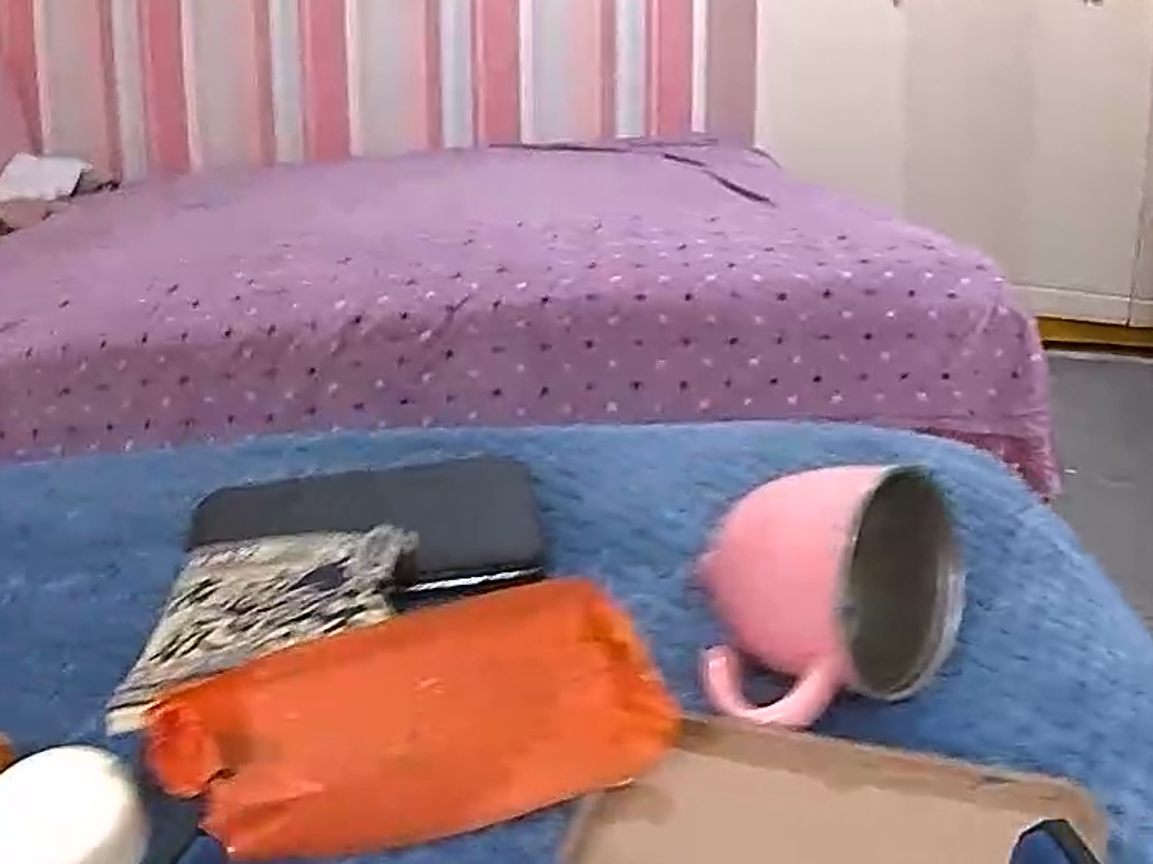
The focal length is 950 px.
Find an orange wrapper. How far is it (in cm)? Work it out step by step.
Location: (418, 732)
Endpoints: (382, 623), (444, 839)
Apparent span = sqrt((444 - 382)**2 + (839 - 623)**2) = 225 px
Real span ~ 6.4 cm
Distance from the camera = focal length * real span / apparent span = 950 * 6.4 / 225 = 27.0 cm
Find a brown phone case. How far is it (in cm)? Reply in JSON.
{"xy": [832, 847], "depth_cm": 25.4}
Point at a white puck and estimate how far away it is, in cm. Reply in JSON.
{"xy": [60, 832], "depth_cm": 23.6}
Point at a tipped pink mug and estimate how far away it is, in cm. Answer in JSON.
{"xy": [840, 602], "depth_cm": 28.0}
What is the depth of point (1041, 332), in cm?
245.3
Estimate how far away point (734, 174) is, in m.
1.651
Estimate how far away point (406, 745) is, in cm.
26.0
